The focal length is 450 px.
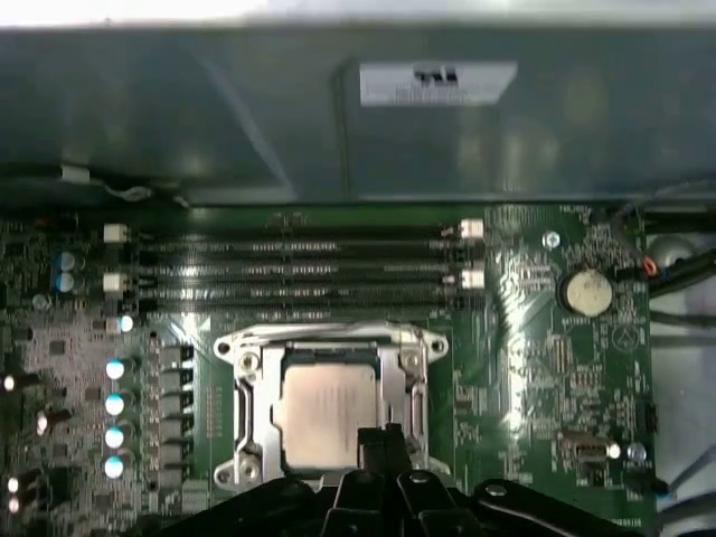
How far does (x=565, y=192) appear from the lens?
18.9cm

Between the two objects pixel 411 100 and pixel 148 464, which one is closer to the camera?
pixel 411 100

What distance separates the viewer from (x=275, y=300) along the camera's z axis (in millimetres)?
195

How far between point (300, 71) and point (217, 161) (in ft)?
0.23

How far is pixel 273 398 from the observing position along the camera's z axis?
0.617 feet

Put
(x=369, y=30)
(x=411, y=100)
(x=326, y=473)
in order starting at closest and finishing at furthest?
1. (x=369, y=30)
2. (x=411, y=100)
3. (x=326, y=473)

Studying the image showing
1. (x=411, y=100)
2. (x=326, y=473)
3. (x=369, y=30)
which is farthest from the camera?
(x=326, y=473)

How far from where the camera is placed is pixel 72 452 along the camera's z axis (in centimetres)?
19.3

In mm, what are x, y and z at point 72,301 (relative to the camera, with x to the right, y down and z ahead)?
(-126, 13, 196)

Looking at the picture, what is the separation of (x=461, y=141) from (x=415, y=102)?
30 mm

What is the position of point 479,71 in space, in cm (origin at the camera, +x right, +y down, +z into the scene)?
(2.3, -3.8, 8.4)

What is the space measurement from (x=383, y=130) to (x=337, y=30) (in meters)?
0.04

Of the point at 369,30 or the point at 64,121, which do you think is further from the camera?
the point at 64,121

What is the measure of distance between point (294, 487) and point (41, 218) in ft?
0.57

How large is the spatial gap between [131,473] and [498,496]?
0.534ft

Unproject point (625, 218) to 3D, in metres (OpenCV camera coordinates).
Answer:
(0.121, -0.024, 0.198)

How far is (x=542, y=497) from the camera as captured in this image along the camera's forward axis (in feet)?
0.34

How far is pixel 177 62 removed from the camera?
0.266 feet

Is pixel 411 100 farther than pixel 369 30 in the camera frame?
Yes

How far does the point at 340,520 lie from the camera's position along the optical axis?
0.298 ft

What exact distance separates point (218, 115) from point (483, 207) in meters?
0.13

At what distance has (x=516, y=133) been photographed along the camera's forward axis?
0.384 ft

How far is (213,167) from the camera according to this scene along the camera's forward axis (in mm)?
152
